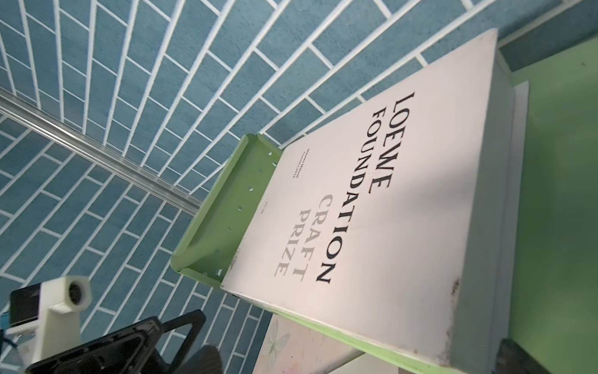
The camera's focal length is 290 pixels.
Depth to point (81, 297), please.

I'd estimate 0.312m.

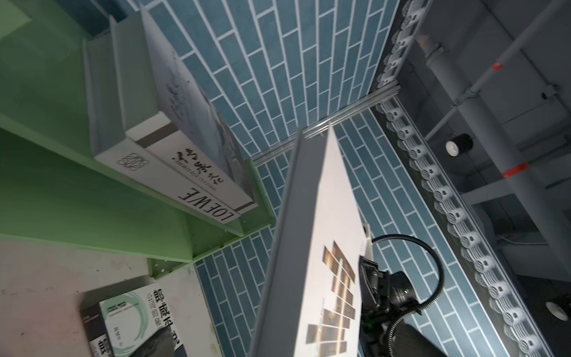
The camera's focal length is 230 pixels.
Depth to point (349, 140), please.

I'd estimate 0.892m.

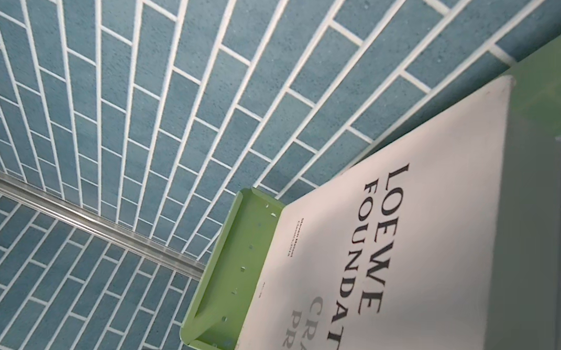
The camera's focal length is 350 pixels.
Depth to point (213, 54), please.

I'd estimate 0.389m.

